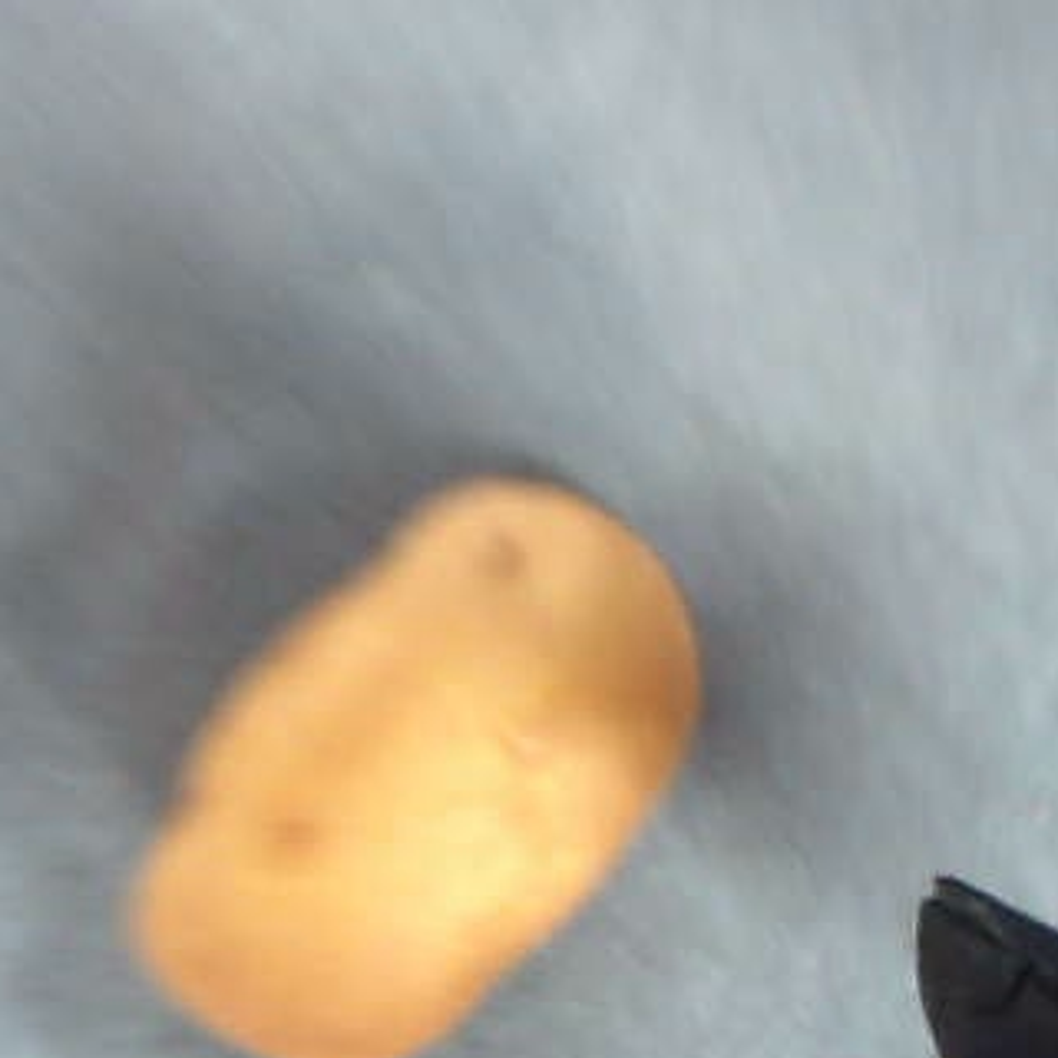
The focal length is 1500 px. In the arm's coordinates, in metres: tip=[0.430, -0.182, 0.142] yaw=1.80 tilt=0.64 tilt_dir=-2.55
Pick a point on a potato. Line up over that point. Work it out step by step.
Potato: at (418, 781)
Going straight down, the gripper lands at: (612, 960)
Offset right in the picture ≈ -0.019 m
Offset up in the picture ≈ 0.024 m
Picture right, in the arm's axes = (cos(yaw), sin(yaw)) = (cos(1.80), sin(1.80)) = (-0.227, 0.974)
Picture up, in the arm's axes = (-sin(yaw), cos(yaw)) = (-0.974, -0.227)
Move = offset right × picture right + offset up × picture up = -0.019 × (-0.227, 0.974) + 0.024 × (-0.974, -0.227) = (-0.019, -0.024) m
Goal = tip + move = (0.430, -0.182) + (-0.019, -0.024) = (0.411, -0.206) m
Length of the move = √((-0.019)² + (-0.024)²) = 0.031 m
Already lined up (within 0.02 m)? 0.031 ≥ 0.02, so no
